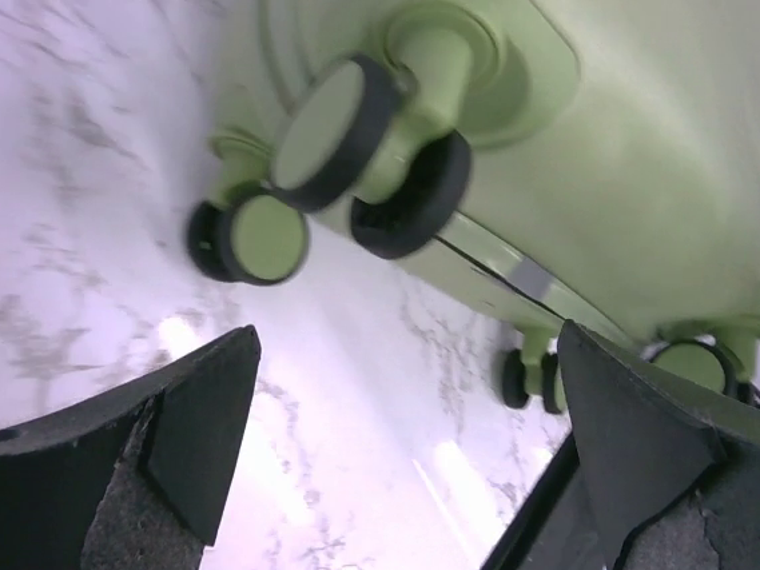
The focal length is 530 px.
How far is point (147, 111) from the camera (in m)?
0.300
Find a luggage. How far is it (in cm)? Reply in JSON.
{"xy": [554, 130], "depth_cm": 20.6}
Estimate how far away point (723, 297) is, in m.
0.311
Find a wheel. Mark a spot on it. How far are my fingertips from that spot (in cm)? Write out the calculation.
Where the fingertips would meet: pixel (406, 334), depth ≈ 14.9 cm
Wheel: pixel (394, 227), depth ≈ 18.2 cm
Forward = object depth − fingertip depth = 18.2 − 14.9 = 3.3 cm
Right of the fingertips ≈ -0.4 cm
Down from the fingertips ≈ -3.3 cm
Total distance = √(forward² + right² + down²) = √(3.3² + (-0.4)² + (-3.3)²) = 4.7 cm
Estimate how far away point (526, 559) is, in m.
0.481
